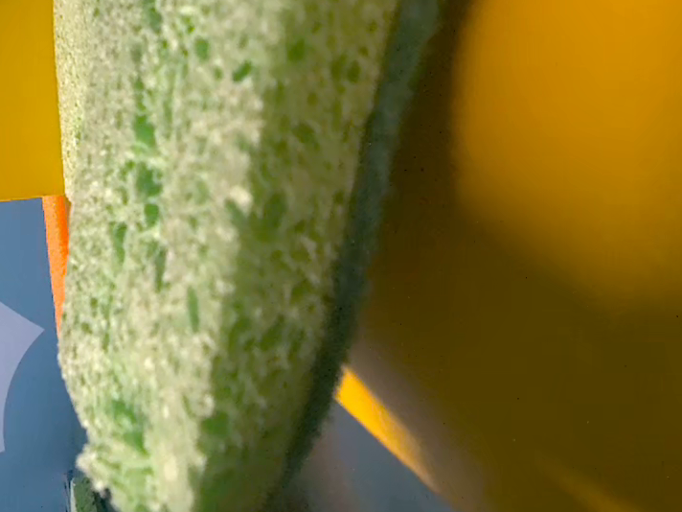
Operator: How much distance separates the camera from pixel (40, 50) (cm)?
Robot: 23.0 cm
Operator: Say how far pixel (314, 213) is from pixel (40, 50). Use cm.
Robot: 20.1 cm
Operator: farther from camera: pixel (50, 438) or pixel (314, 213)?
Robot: Pixel (50, 438)
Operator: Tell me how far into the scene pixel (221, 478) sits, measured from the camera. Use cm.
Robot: 8.3 cm
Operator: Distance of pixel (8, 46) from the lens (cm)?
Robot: 22.3 cm
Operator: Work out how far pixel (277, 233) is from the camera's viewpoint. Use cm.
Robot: 7.9 cm
